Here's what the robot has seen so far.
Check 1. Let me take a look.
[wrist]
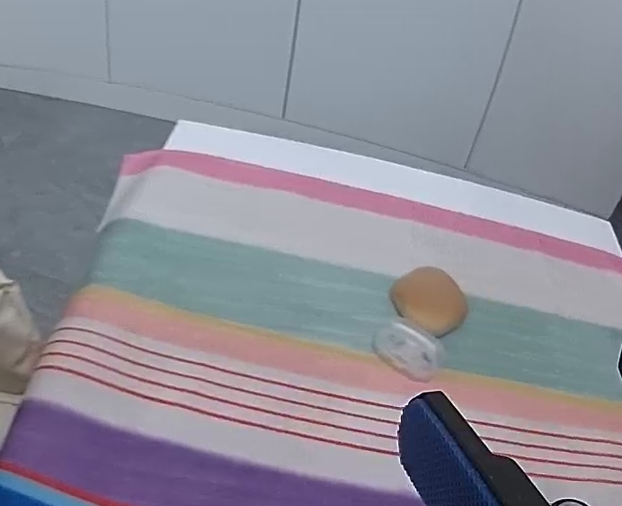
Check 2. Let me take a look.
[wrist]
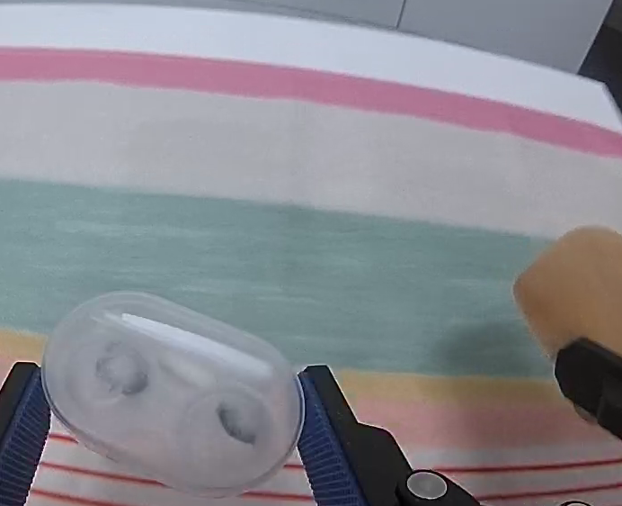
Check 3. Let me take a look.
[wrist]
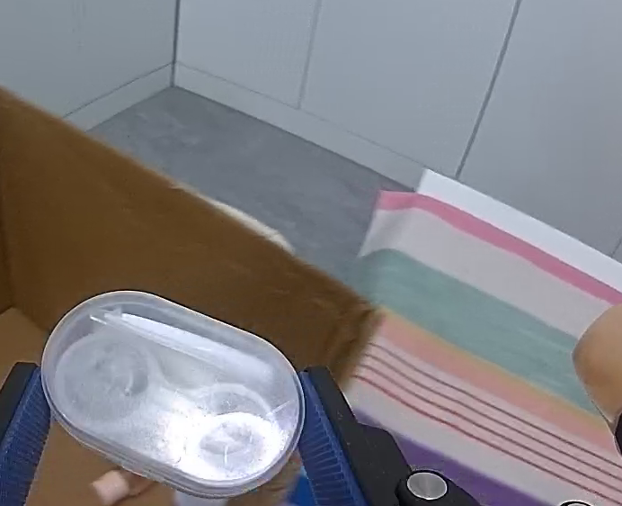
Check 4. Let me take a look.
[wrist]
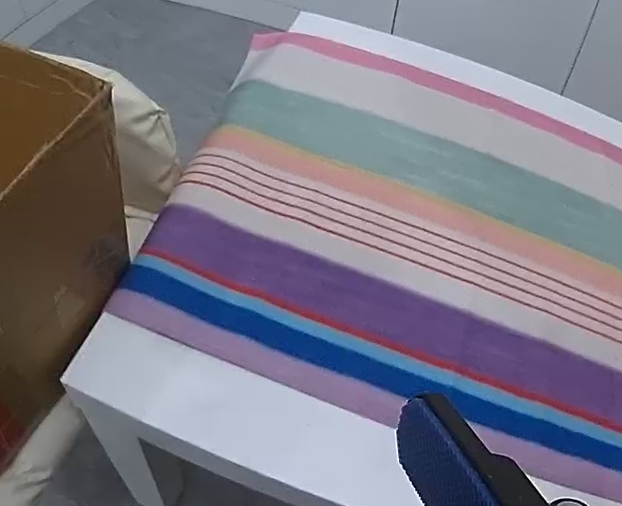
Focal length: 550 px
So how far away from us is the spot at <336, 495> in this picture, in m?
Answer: 0.330
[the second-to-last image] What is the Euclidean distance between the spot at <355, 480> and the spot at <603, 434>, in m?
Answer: 0.462
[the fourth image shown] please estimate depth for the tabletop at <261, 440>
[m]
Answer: 0.342
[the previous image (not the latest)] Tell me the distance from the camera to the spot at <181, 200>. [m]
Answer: 0.269
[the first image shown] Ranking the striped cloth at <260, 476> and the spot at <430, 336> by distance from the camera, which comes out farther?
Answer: spot at <430, 336>
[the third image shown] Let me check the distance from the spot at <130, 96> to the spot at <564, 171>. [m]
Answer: 1.180
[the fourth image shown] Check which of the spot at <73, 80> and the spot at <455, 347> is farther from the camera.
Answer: spot at <455, 347>
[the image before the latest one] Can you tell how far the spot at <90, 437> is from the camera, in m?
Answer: 0.108
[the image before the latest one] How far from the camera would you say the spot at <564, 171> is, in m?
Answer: 1.242
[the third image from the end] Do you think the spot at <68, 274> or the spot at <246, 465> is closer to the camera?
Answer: spot at <246, 465>
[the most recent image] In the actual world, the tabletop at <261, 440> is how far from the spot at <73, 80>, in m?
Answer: 0.250
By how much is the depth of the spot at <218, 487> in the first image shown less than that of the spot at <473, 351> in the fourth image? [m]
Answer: 0.085
